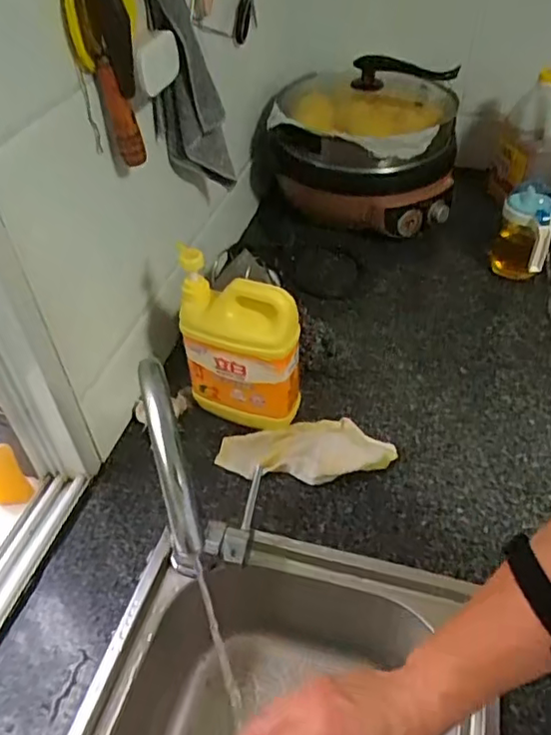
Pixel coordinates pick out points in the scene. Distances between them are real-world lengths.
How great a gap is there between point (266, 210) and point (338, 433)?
1.955ft

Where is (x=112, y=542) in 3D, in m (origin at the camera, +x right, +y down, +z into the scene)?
(-0.194, 0.208, 0.700)

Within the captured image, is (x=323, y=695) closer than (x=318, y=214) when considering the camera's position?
Yes

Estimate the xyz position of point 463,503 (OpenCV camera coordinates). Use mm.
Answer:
(233, 169, 730)

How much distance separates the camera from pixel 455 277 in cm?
114.6

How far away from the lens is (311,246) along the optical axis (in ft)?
4.030

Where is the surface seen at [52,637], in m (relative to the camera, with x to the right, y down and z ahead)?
(-0.235, 0.284, 0.620)

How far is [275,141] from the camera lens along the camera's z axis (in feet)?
3.589

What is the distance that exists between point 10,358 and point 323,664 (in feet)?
1.747

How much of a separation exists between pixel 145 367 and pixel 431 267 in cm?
86.5

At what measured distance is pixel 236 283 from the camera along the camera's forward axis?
0.695 meters

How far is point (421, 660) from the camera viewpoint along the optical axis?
1.402 ft

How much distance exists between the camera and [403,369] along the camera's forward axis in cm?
90.4

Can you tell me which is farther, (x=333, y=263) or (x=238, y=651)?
(x=333, y=263)

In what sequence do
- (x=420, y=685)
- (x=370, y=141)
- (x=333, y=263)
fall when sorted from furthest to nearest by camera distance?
(x=333, y=263), (x=370, y=141), (x=420, y=685)

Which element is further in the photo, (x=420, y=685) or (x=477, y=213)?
(x=477, y=213)

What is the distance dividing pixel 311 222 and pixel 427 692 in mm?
946

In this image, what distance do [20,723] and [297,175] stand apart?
94.2cm

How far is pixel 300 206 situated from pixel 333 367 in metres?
0.428

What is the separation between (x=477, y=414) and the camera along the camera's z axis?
842 mm

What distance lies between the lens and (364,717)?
1.323ft

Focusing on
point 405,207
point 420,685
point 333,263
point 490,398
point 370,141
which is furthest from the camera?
point 333,263

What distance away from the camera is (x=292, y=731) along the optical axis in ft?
1.352
